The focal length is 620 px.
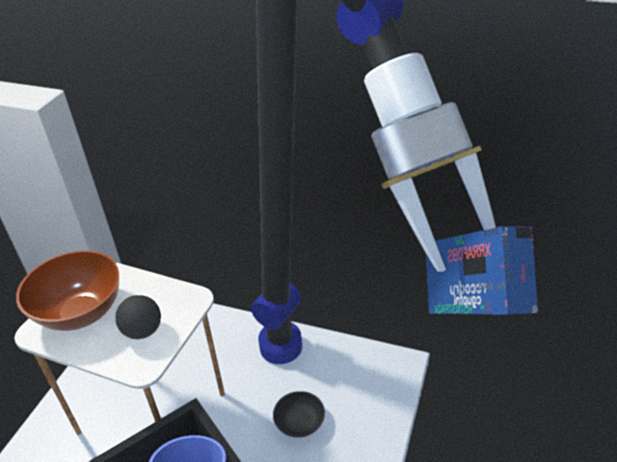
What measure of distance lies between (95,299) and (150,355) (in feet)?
0.442

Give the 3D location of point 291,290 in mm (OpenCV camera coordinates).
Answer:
(-27, 94, 984)

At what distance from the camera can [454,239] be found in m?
0.730

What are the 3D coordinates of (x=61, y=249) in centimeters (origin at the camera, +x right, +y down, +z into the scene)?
(-83.0, 6.3, 208.7)

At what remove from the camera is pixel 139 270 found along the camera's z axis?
896mm

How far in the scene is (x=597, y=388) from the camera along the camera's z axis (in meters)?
1.831

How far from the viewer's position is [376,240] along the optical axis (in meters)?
2.388

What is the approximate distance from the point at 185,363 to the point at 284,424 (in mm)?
215

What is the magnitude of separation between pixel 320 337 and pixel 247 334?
0.428 feet

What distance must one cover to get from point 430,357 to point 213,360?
1162 mm

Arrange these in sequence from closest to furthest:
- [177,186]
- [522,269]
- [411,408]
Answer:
1. [522,269]
2. [411,408]
3. [177,186]

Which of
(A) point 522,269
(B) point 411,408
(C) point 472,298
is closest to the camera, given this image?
(A) point 522,269

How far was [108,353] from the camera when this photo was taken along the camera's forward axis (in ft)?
2.566

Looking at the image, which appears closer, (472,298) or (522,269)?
(522,269)

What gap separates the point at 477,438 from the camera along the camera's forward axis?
1.725m

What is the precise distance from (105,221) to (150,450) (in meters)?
1.436

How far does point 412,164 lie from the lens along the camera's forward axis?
0.687 meters

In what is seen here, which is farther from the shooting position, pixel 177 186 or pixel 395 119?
pixel 177 186

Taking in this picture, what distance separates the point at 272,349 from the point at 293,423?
5.09 inches

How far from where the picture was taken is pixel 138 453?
2.505 ft

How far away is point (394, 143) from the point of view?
689mm

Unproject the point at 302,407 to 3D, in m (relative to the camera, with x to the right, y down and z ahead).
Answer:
(-0.009, 0.277, 0.967)
